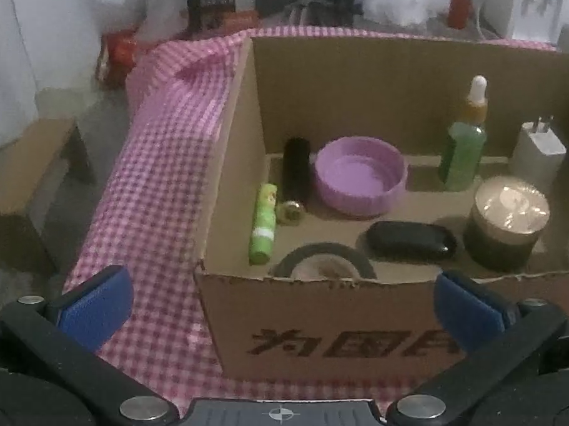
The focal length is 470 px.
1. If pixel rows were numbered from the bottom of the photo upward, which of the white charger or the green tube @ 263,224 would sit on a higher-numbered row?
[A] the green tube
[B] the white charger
B
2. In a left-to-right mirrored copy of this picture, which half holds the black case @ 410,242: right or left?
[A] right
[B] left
B
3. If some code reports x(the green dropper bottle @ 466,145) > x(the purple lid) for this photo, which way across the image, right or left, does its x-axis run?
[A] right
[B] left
A
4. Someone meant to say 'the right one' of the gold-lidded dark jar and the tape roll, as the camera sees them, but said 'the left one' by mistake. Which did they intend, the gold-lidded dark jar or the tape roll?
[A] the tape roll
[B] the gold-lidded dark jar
B
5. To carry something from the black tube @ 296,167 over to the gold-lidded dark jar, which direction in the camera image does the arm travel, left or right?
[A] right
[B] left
A
